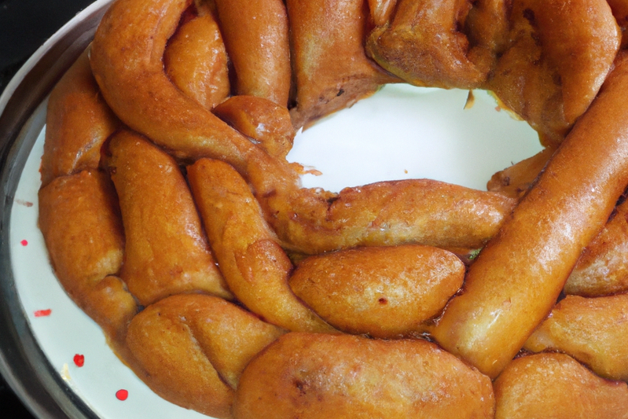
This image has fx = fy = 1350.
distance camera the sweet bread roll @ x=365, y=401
46.5 centimeters

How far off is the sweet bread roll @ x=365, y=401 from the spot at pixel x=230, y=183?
9.3 centimeters

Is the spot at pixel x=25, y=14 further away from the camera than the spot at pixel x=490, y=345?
yep

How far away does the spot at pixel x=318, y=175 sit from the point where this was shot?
54.7 centimeters

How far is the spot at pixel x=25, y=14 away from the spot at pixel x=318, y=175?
21.3 centimeters

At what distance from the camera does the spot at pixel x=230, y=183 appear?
49.3 centimeters

